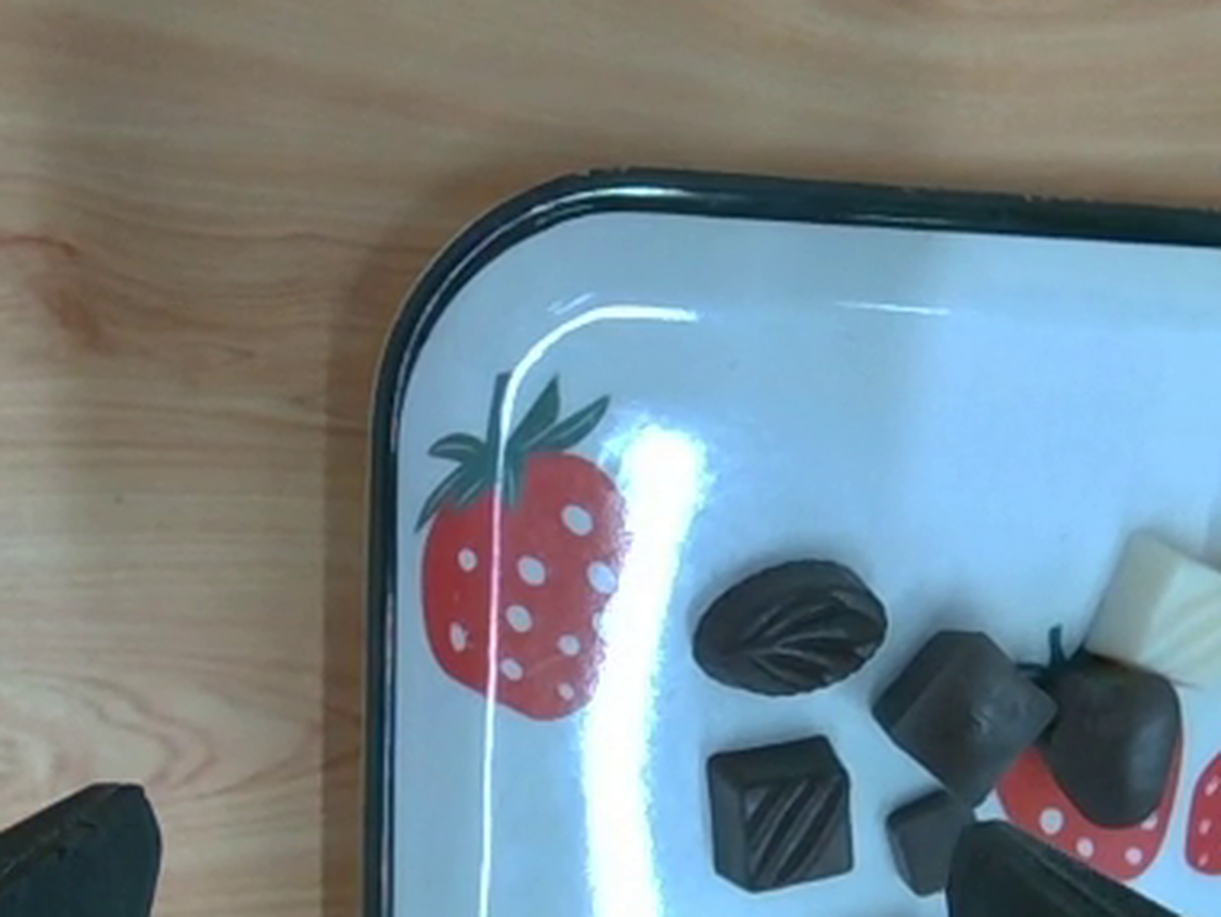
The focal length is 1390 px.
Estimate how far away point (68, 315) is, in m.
0.233
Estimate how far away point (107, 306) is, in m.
0.234
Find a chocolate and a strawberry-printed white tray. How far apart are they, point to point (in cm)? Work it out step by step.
Chocolate: pixel (786, 636), depth ~ 26.2 cm
Strawberry-printed white tray: pixel (732, 373), depth ~ 25.7 cm
Offset across the image ~ 5.0 cm
Depth offset = 26.2 - 25.7 = 0.5 cm
Total distance = sqrt(offset across the image**2 + depth offset**2) = sqrt(5.0**2 + 0.5**2) = 5.0 cm
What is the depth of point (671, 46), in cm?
24.3
